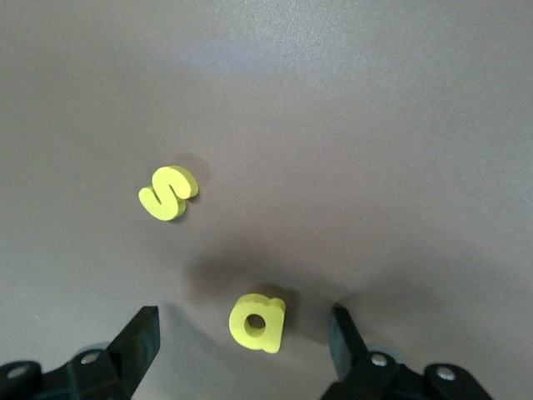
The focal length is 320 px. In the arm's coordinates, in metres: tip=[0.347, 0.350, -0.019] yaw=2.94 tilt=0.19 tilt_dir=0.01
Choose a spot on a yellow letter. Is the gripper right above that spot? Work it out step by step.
Yellow letter: pixel (265, 337)
Spot straight below the gripper: (247, 318)
Gap right in the image: about 0.012 m
Gap up in the image: about 0.000 m
Image right, in the arm's axes = (cos(yaw), sin(yaw)) = (cos(2.94), sin(2.94)) = (-0.980, 0.200)
Image up, in the arm's axes = (-sin(yaw), cos(yaw)) = (-0.200, -0.980)
Move = gap right * image right + gap up * image up = 0.012 * (-0.980, 0.200) + 0.000 * (-0.200, -0.980) = (-0.012, 0.002) m
Goal = tip + move = (0.347, 0.350) + (-0.012, 0.002) = (0.335, 0.352) m
Distance to move = sqrt((-0.012)^2 + 0.002^2) = 0.012 m
Lined up (within 0.02 m)? 0.012 < 0.02, so yes
